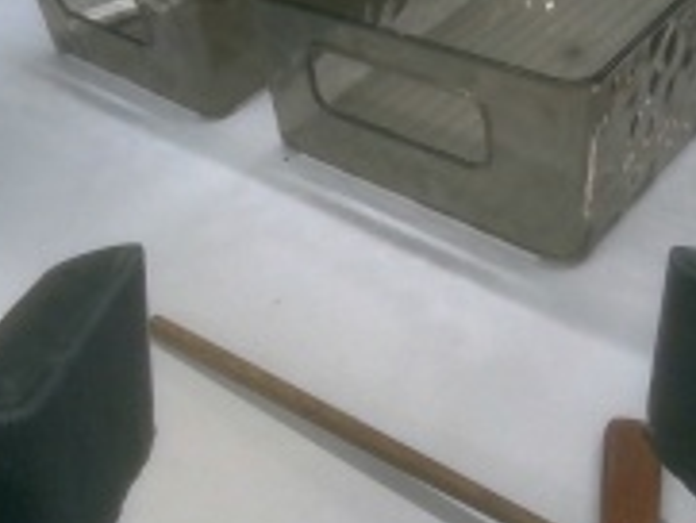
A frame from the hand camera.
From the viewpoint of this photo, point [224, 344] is 296 millimeters away.
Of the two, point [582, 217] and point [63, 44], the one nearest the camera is point [582, 217].
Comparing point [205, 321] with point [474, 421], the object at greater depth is point [205, 321].
